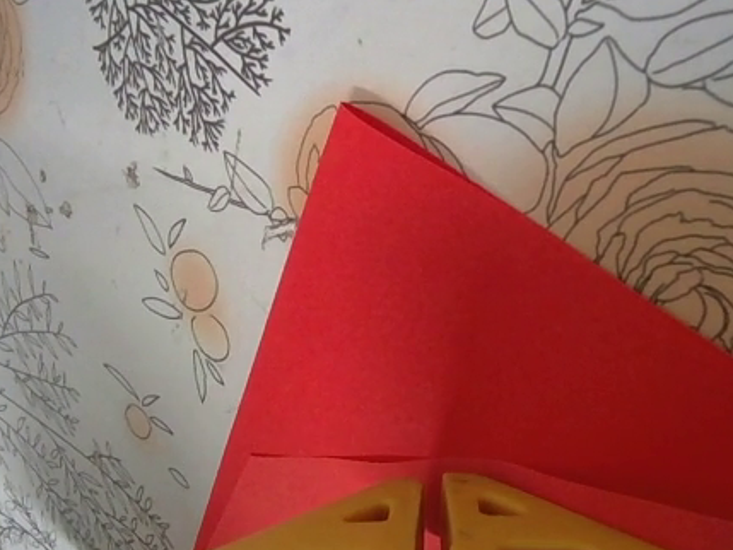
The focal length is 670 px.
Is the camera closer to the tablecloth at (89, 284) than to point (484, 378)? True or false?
False

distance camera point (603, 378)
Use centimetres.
It's roughly 7.2 cm from the lens.

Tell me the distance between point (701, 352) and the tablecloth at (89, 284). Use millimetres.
Looks like 118 mm.

